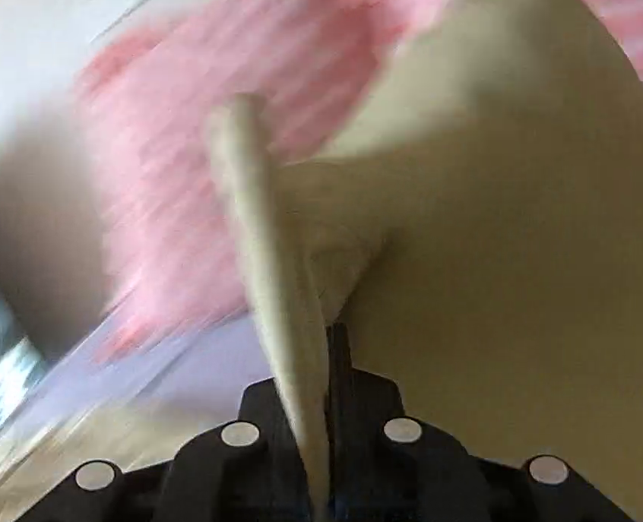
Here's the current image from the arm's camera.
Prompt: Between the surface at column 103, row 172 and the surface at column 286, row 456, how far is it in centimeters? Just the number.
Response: 81.2

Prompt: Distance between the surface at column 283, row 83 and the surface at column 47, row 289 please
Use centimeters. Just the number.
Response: 80.0

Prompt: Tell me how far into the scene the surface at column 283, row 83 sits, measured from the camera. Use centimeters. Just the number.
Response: 51.3

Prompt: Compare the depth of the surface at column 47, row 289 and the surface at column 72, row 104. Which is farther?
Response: surface at column 47, row 289

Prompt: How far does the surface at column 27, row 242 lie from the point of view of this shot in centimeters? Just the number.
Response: 91.7

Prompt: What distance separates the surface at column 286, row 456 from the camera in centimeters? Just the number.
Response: 7.7

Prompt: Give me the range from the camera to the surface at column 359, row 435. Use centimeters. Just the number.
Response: 8.2

